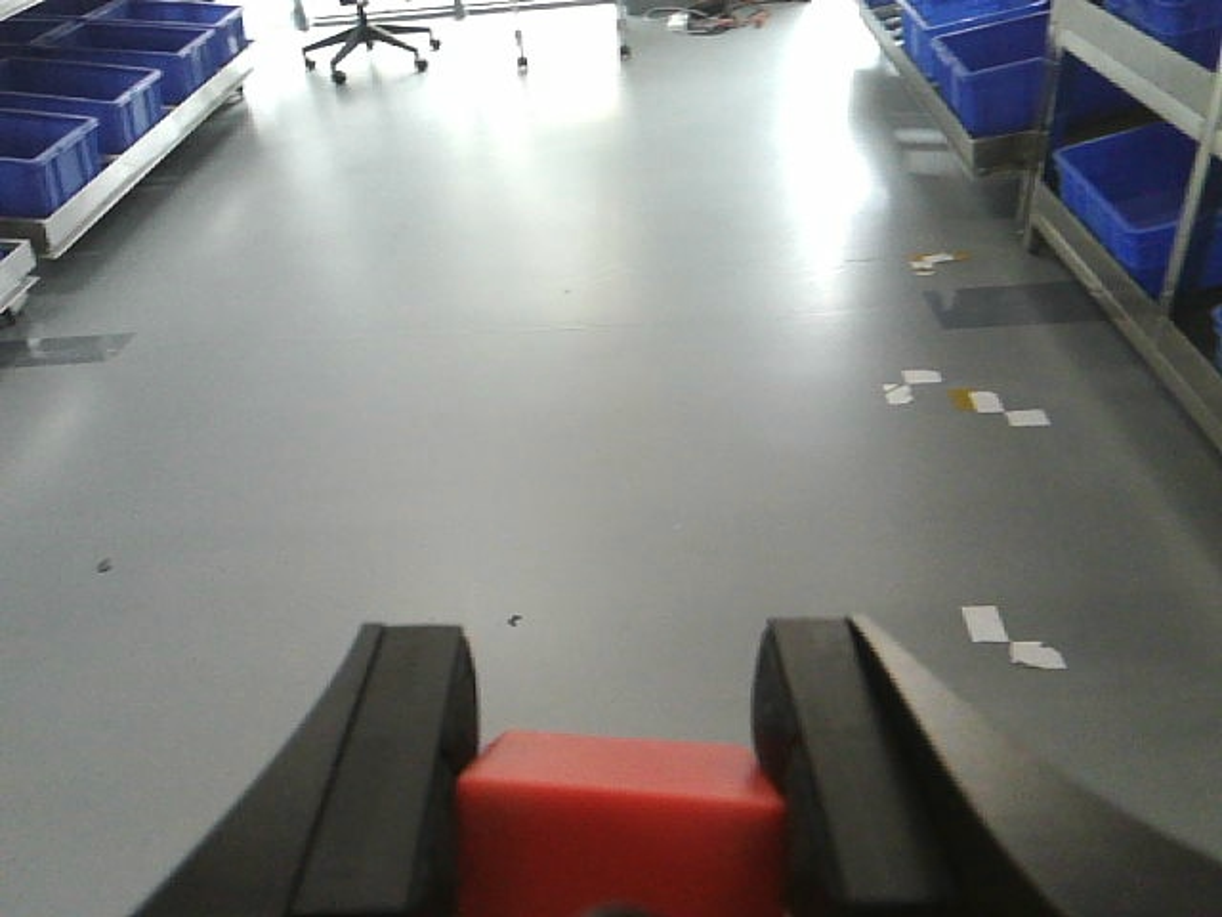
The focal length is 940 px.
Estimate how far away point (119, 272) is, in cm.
265.4
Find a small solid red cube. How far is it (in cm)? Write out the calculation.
Pixel: (575, 822)
Edges: (459, 824), (783, 824)
Apparent span = 783 - 459 = 324 px
Physical span: about 3.3 cm
Depth = focal length * physical span / apparent span = 940 * 3.3 / 324 = 9.6 cm
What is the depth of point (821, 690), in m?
0.10
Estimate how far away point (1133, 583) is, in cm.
141.1
